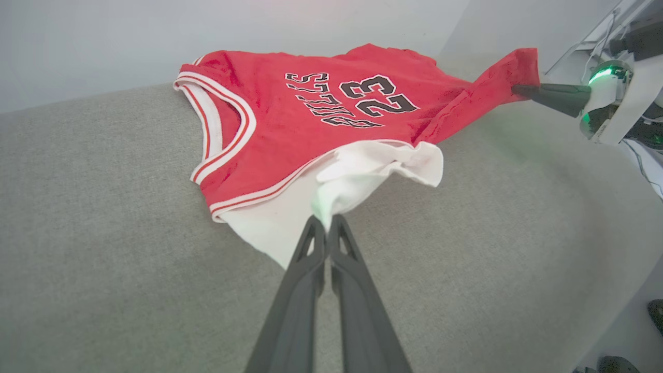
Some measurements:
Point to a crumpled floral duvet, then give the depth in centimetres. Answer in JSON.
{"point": null, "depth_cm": null}
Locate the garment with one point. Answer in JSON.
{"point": [290, 118]}
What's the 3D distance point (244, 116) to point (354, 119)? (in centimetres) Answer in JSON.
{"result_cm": 13.7}
